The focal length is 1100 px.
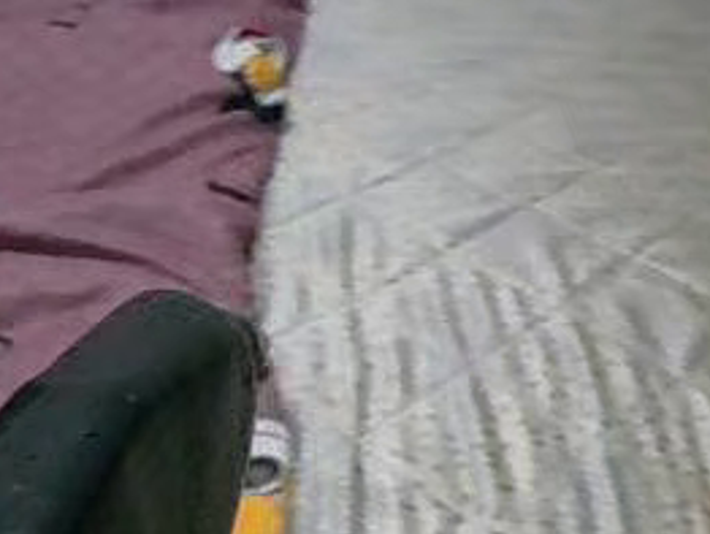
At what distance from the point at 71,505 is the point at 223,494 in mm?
29

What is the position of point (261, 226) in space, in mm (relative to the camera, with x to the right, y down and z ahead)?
(-61, -27, 769)

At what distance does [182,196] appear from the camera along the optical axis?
2.372ft

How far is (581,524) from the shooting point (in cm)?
56.9

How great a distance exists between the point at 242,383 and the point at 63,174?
675mm

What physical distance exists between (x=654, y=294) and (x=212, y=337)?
2.260 ft

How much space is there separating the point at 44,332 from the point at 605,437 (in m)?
0.31

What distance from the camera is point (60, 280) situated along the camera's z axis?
649 mm

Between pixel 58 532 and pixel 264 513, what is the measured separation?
483 mm

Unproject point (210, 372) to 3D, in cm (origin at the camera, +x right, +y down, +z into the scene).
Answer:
(-1.1, 0.8, 8.9)

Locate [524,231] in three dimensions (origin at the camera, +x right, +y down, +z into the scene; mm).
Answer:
(123, -25, 792)

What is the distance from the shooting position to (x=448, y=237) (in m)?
0.78

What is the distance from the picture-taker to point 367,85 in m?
0.95

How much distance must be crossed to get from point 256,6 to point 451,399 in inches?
18.73

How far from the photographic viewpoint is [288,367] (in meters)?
0.66

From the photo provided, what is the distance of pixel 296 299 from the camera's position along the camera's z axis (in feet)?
2.31

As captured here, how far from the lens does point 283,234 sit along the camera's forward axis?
0.76 meters

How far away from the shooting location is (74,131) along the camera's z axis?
793 millimetres
